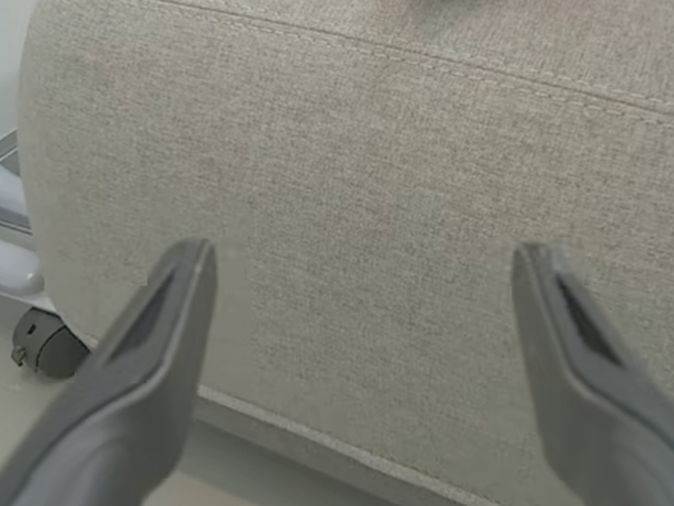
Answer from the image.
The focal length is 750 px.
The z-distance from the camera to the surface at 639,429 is 3 inches.
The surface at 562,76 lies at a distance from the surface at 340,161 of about 3 inches.
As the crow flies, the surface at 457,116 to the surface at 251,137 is 3 inches.
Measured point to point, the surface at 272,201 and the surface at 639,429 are 9 inches apart.
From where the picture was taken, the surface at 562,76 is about 10 inches away.
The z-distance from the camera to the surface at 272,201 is 12 inches.
